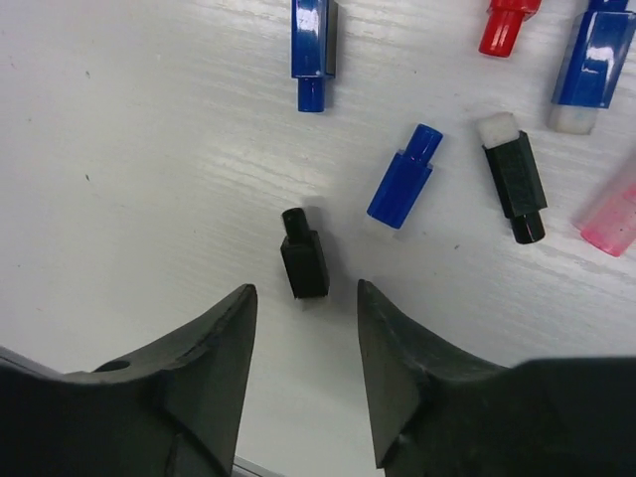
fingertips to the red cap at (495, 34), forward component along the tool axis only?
2.9cm.
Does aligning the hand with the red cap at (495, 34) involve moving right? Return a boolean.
True
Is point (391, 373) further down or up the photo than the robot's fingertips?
Down.
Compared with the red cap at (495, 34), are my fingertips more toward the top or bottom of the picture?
Bottom.
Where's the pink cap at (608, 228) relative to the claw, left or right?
Right.
